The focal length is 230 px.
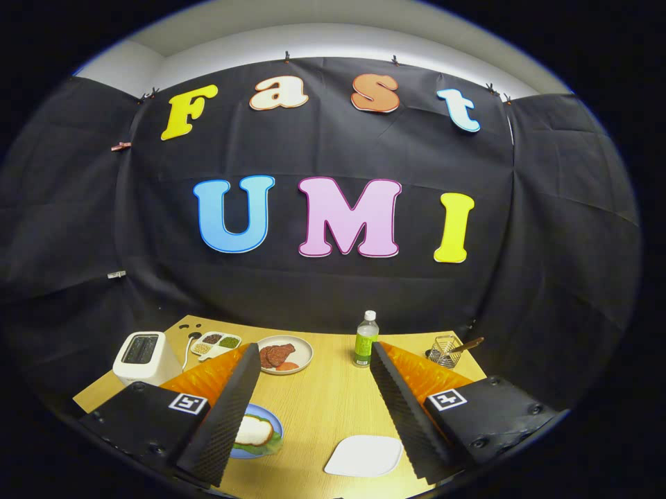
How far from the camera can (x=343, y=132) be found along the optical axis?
71.2 cm

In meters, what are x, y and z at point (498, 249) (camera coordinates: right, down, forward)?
(0.730, -0.008, 0.809)

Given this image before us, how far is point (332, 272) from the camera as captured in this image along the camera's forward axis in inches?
32.13

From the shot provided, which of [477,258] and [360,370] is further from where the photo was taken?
[477,258]

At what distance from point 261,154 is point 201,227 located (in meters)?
0.397

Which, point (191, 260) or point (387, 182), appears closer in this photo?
point (387, 182)

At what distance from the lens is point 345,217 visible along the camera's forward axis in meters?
0.772

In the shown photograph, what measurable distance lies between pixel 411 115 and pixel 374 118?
154 mm

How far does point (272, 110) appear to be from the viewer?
27.14 inches

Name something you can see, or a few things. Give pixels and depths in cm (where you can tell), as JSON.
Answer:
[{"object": "wooden table", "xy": [318, 409], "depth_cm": 41.0}, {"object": "bread slice", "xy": [253, 430]}]

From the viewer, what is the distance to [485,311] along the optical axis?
34.34 inches

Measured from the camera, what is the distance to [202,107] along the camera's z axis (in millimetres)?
671

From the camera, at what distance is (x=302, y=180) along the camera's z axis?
2.451ft

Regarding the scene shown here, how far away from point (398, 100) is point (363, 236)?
65.5 cm

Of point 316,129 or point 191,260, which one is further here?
point 191,260

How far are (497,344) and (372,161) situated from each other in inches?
41.44

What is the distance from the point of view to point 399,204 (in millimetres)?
766

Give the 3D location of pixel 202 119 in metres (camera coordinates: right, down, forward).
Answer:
(-0.530, -0.640, 0.684)
